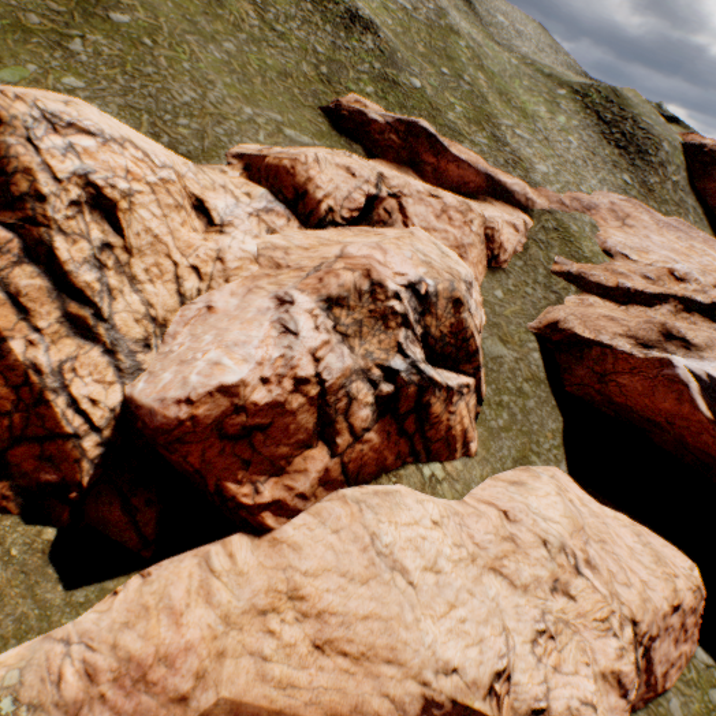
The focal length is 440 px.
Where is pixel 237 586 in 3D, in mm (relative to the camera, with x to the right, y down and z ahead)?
(-3596, 6821, 13600)

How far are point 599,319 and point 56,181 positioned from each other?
27830 millimetres

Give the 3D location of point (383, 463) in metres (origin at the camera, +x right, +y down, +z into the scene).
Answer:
(1.01, 4.07, 17.16)

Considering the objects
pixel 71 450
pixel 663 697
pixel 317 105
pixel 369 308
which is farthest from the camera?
pixel 317 105

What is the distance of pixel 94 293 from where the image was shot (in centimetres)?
1438

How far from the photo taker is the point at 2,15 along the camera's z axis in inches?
901

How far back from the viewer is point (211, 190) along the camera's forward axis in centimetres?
2039

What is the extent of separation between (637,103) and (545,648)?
223ft

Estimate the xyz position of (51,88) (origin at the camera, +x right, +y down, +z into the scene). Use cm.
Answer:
(-1528, -1352, 2189)

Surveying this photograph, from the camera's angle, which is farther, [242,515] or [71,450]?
[242,515]

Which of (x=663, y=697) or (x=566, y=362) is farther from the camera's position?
(x=566, y=362)

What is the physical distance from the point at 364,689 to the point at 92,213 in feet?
55.8

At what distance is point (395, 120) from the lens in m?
31.3

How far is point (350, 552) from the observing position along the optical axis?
48.0ft

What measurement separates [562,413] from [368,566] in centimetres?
1606

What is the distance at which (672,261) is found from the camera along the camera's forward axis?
117 feet

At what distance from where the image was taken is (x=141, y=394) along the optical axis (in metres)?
14.4

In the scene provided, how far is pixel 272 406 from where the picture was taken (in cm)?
1466

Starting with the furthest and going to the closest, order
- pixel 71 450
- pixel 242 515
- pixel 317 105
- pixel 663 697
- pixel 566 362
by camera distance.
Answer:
pixel 317 105 → pixel 566 362 → pixel 663 697 → pixel 242 515 → pixel 71 450

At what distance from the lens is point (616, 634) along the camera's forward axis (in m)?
15.8

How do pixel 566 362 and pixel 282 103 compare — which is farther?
pixel 282 103

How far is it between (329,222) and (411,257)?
6479mm

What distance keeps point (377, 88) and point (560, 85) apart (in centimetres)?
3304
